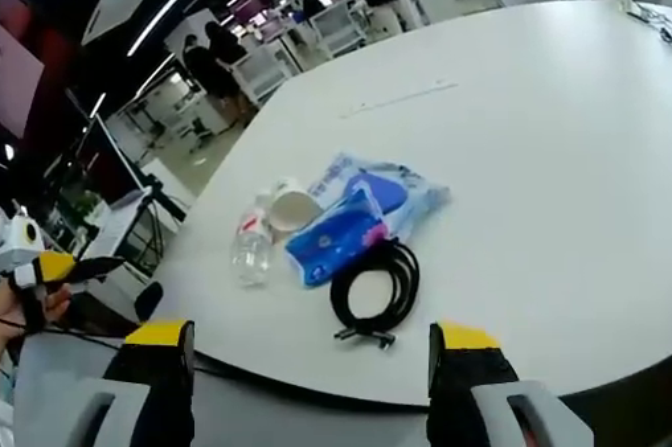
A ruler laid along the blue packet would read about 14cm.
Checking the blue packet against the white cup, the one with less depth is the blue packet.
